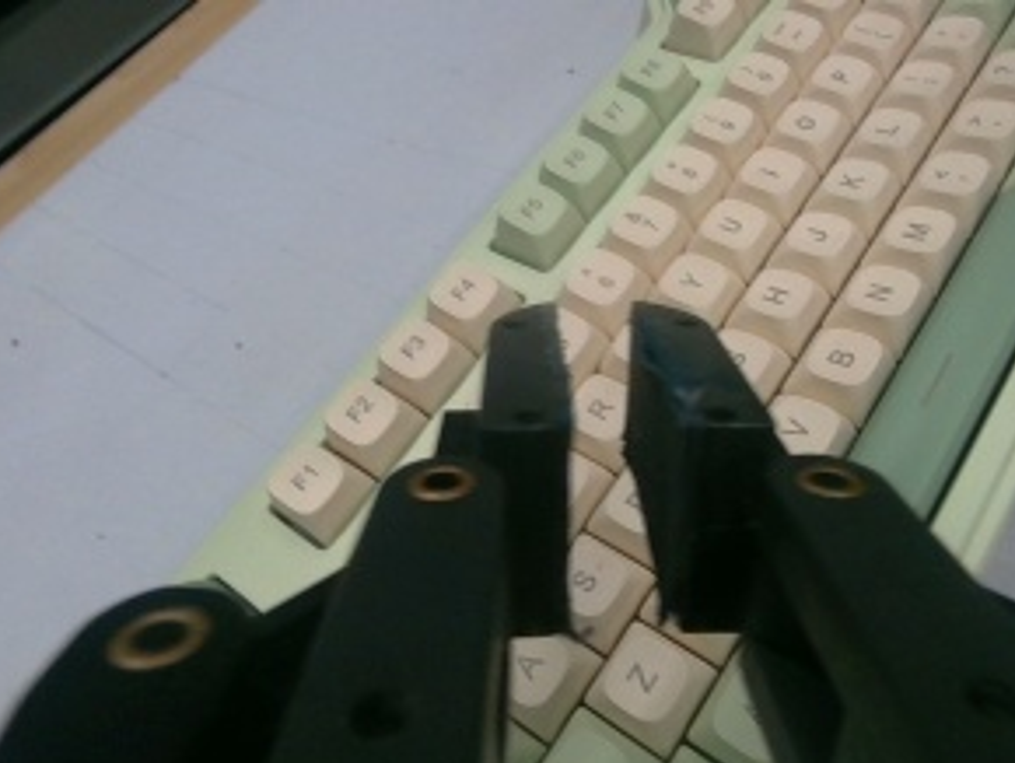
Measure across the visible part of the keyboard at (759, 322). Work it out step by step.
Real span ≈ 13.6 cm
Edge pixels: (542, 148), (1004, 519)
Apparent span = √((1004 − 542)² + (519 − 148)²) = 593 px
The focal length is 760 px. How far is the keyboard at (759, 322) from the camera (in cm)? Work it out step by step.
Distance from the camera = focal length × real span ÷ apparent span = 760 × 13.6 ÷ 593 = 17.4 cm
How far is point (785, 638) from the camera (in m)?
0.081
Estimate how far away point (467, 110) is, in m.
0.287
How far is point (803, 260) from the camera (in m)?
0.171
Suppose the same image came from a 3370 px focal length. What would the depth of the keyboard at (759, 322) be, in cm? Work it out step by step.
Distance from the camera = focal length × real span ÷ apparent span = 3370 × 13.6 ÷ 593 = 77.3 cm
